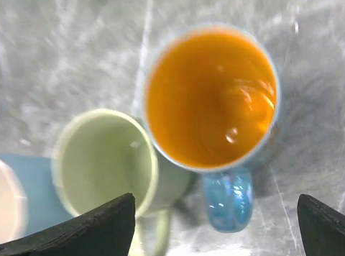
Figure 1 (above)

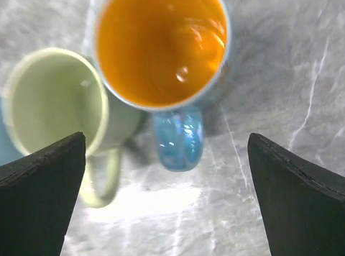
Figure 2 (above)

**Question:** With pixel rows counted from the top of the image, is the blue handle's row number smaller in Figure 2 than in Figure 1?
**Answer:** Yes.

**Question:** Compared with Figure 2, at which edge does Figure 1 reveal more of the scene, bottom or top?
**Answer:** Top.

